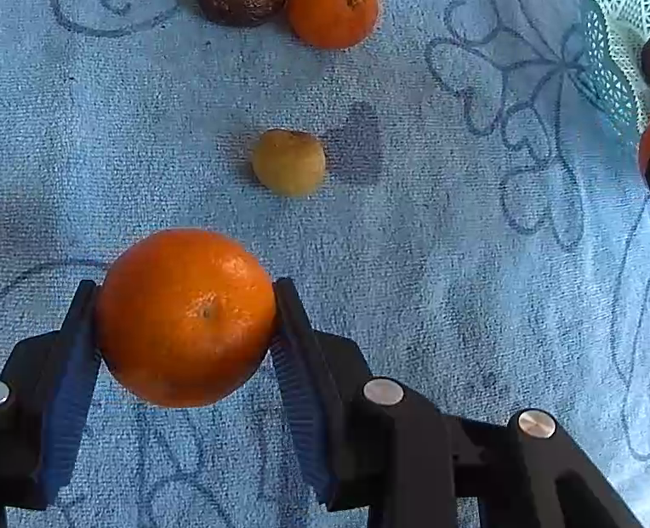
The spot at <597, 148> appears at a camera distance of 27.9 centimetres.
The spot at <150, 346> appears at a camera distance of 9.7 centimetres.
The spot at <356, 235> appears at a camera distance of 21.3 centimetres.
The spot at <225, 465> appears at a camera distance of 18.2 centimetres.
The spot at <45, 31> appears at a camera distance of 17.2 centimetres.
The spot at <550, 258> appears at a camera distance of 25.4 centimetres.
